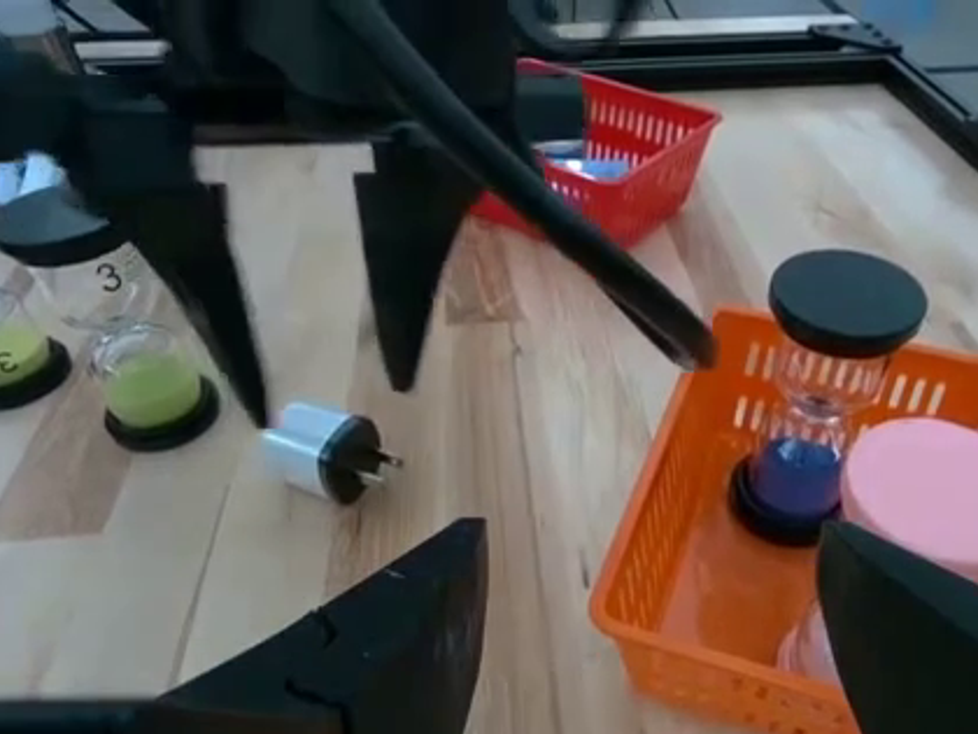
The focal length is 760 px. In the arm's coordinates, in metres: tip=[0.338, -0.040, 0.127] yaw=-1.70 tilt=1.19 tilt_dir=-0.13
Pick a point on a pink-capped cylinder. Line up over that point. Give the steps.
Pink-capped cylinder: pixel (937, 499)
Spot straight below the gripper: below the picture
Offset right in the picture ~ 0.070 m
Offset up in the picture ~ 0.048 m
Picture right, in the arm's axes = (cos(yaw), sin(yaw)) = (cos(-1.70), sin(-1.70)) = (-0.129, -0.992)
Picture up, in the arm's axes = (-sin(yaw), cos(yaw)) = (0.992, -0.129)
Move = offset right * picture right + offset up * picture up = 0.070 * (-0.129, -0.992) + 0.048 * (0.992, -0.129) = (0.039, -0.076) m
Goal = tip + move = (0.338, -0.040) + (0.039, -0.076) = (0.377, -0.116) m
Length of the move = sqrt(0.039**2 + (-0.076)**2) = 0.085 m
Lined up before moving (within 0.02 m)? 0.085 >= 0.02, so no
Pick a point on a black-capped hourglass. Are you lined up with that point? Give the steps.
Black-capped hourglass: pixel (816, 385)
Spot straight below the gripper: below the picture
Offset right in the picture ~ 0.062 m
Offset up in the picture ~ 0.116 m
Picture right, in the arm's axes = (cos(yaw), sin(yaw)) = (cos(-1.70), sin(-1.70)) = (-0.129, -0.992)
Picture up, in the arm's axes = (-sin(yaw), cos(yaw)) = (0.992, -0.129)
Move = offset right * picture right + offset up * picture up = 0.062 * (-0.129, -0.992) + 0.116 * (0.992, -0.129) = (0.107, -0.076) m
Goal = tip + move = (0.338, -0.040) + (0.107, -0.076) = (0.445, -0.116) m
Length of the move = sqrt(0.107**2 + (-0.076)**2) = 0.131 m
Lined up (within 0.02 m)? 0.131 >= 0.02, so no
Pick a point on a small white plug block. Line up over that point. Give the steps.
Small white plug block: pixel (322, 450)
Spot straight below the gripper: below the picture
Offset right in the picture ~ -0.107 m
Offset up in the picture ~ 0.132 m
Picture right, in the arm's axes = (cos(yaw), sin(yaw)) = (cos(-1.70), sin(-1.70)) = (-0.129, -0.992)
Picture up, in the arm's axes = (-sin(yaw), cos(yaw)) = (0.992, -0.129)
Move = offset right * picture right + offset up * picture up = -0.107 * (-0.129, -0.992) + 0.132 * (0.992, -0.129) = (0.145, 0.089) m
Goal = tip + move = (0.338, -0.040) + (0.145, 0.089) = (0.483, 0.049) m
Length of the move = sqrt(0.145**2 + 0.089**2) = 0.170 m
Lined up before moving (within 0.02 m)? 0.170 >= 0.02, so no
